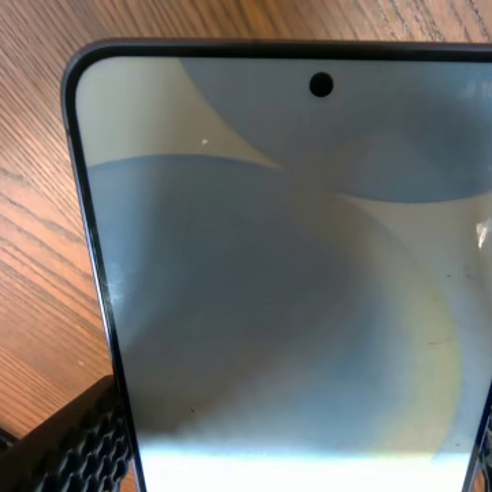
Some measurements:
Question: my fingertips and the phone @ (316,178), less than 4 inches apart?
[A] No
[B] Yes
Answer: [B]

